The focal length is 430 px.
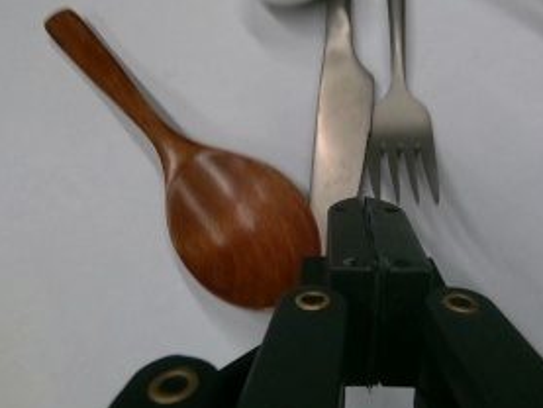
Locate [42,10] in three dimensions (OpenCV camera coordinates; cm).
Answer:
(-11.4, -9.7, 22.5)

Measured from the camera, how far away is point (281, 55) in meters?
0.18

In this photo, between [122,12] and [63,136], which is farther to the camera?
[122,12]

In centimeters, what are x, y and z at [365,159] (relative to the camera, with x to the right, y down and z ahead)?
(3.3, -1.5, 14.5)

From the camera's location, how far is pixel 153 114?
6.65 inches

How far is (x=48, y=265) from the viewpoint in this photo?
0.16m

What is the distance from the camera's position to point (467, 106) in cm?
14.7

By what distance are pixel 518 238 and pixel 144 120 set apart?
136 mm

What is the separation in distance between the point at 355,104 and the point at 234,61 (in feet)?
0.19

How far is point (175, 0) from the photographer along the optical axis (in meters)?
0.21

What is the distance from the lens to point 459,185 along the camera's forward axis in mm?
134

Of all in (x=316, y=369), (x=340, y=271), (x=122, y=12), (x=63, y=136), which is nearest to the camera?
(x=316, y=369)

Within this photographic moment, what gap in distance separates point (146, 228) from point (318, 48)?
0.324ft

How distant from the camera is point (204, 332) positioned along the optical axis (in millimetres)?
133

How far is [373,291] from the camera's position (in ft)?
0.25

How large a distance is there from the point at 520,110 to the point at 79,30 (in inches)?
7.44

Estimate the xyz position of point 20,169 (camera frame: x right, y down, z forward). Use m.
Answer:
(-0.098, -0.014, 0.179)

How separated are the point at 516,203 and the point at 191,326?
0.358ft

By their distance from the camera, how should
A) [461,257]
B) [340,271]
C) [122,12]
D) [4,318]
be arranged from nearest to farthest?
[340,271], [461,257], [4,318], [122,12]

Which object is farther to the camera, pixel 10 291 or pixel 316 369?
pixel 10 291

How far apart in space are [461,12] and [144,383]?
17.8 centimetres

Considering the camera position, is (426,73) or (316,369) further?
(426,73)

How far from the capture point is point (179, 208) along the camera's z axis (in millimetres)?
141
